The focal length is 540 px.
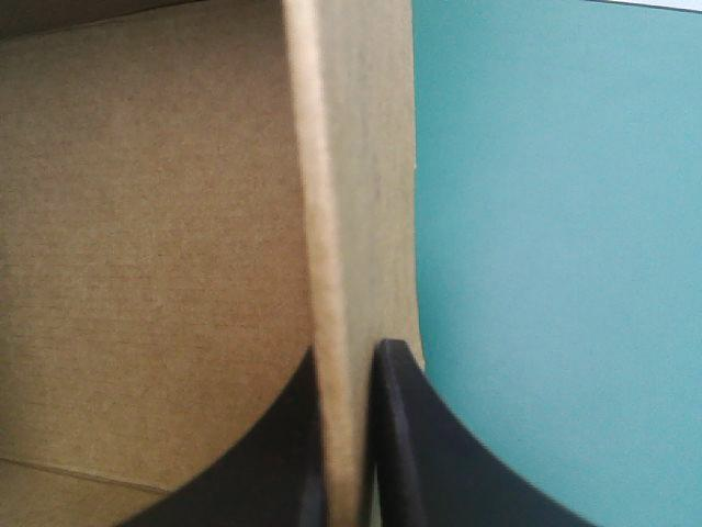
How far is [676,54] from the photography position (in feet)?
0.989

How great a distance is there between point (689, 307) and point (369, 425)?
0.736 feet

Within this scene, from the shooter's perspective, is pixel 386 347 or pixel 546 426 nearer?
pixel 386 347

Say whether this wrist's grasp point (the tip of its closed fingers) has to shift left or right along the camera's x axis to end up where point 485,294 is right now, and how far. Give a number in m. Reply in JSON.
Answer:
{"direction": "right", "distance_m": 0.070}

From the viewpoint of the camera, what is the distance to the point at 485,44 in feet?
1.115

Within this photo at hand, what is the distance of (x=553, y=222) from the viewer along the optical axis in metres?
0.290

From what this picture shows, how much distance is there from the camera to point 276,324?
0.159 metres

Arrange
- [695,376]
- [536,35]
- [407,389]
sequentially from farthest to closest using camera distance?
[536,35] → [695,376] → [407,389]

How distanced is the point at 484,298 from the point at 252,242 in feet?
0.549

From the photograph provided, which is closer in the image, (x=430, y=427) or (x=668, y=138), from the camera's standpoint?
(x=430, y=427)

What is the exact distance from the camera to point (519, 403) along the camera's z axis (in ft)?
0.864

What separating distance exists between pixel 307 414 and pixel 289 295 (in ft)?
0.233

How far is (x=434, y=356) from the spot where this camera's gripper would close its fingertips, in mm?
166

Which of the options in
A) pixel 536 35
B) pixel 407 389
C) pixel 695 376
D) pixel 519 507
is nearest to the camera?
pixel 519 507

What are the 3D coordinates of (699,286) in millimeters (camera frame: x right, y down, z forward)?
(167, 23, 262)

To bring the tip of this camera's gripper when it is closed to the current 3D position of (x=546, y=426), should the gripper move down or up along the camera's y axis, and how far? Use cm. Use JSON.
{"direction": "down", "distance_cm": 5.6}

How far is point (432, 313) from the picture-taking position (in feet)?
0.948

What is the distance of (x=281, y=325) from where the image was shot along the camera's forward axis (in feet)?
0.522

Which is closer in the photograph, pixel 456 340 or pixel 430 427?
pixel 430 427

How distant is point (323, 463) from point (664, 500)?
0.748 ft

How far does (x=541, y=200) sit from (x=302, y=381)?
9.18 inches

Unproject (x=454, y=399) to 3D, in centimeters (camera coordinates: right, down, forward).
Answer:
(5.2, 8.0, 27.1)

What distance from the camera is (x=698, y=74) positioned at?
11.61 inches

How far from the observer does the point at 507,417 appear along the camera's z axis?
0.861 feet

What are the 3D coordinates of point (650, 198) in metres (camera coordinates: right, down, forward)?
(0.155, -0.021, 0.281)

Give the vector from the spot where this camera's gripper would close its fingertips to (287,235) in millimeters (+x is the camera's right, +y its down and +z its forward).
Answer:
(-19, -33, 30)

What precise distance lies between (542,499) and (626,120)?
28.1 cm
